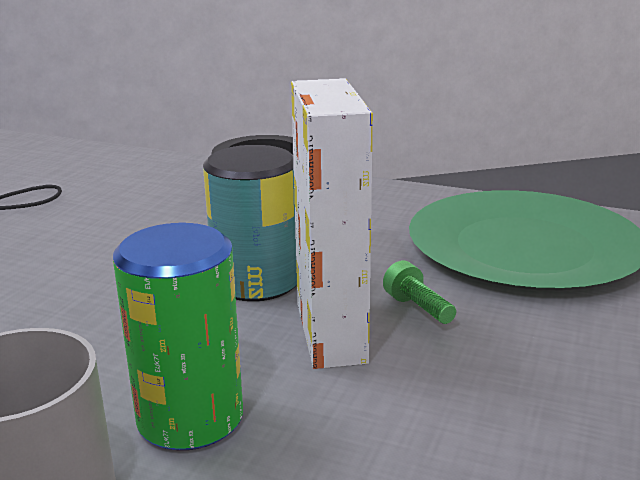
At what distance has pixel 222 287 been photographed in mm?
423

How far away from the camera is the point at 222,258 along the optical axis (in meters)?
0.419

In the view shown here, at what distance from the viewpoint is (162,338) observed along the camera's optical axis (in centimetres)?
41.8

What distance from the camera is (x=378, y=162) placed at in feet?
10.482

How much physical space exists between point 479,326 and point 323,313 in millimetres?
136

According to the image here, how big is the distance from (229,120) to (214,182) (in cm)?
243.2

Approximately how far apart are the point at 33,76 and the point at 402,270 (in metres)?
2.450

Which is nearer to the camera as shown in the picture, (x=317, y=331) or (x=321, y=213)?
(x=321, y=213)

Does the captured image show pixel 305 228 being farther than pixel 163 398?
Yes

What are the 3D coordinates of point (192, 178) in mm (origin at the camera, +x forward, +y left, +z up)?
(878, 146, 70)

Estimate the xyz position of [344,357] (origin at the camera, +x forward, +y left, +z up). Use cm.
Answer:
(52.8, -1.7, -8.1)

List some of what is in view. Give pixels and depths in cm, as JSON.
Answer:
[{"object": "box", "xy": [333, 219], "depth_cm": 48.4}, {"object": "bolt", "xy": [412, 289], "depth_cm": 59.0}]

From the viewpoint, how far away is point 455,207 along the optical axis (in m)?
0.758

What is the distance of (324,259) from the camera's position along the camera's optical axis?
495 millimetres

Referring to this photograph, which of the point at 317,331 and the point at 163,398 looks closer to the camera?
the point at 163,398

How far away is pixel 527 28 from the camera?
3.121 m

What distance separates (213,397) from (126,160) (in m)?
0.559

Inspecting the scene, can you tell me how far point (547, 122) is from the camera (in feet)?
10.902
